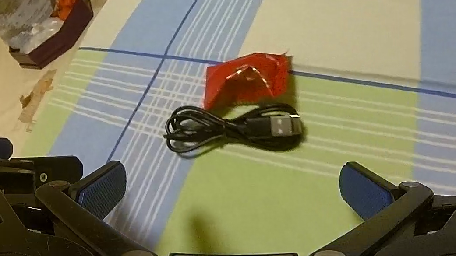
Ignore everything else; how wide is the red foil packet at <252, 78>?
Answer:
1.3in.
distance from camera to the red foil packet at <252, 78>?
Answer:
8.9in.
